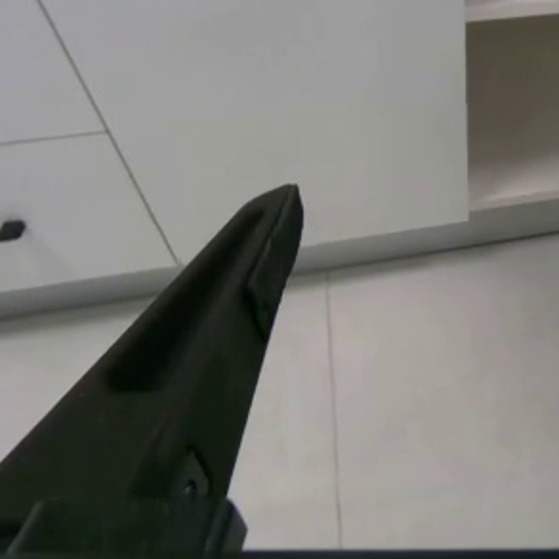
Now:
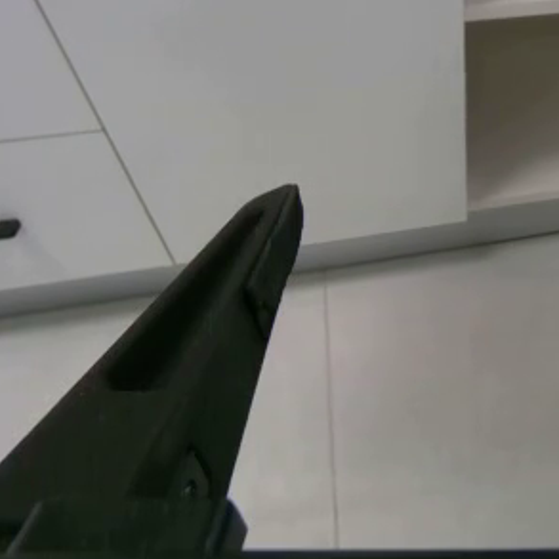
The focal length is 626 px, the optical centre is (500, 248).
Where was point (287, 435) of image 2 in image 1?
[290, 436]
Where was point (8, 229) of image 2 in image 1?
[13, 231]
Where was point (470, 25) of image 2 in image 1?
[471, 26]
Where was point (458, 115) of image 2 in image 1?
[460, 115]
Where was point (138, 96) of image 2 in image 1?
[141, 98]
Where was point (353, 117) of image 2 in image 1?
[355, 118]
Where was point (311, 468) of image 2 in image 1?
[315, 468]
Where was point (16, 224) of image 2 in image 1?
[21, 225]
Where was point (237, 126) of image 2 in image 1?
[240, 128]
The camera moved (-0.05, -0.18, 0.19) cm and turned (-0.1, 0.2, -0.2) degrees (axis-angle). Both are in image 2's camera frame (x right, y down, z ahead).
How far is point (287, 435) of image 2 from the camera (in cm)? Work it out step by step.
Same point in image 1: (290, 436)
Lens distortion: small
Without the rotation = (290, 436) rotated by (0.1, -0.2, 0.2) degrees = (287, 434)
Disparity in y = 434 - 435 = -1 px, too small to triangulate
Estimated depth ≈ 73.7 cm
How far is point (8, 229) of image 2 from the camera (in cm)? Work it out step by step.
Same point in image 1: (13, 231)
Lens distortion: too large to triangulate
Estimated depth ≈ 67.3 cm
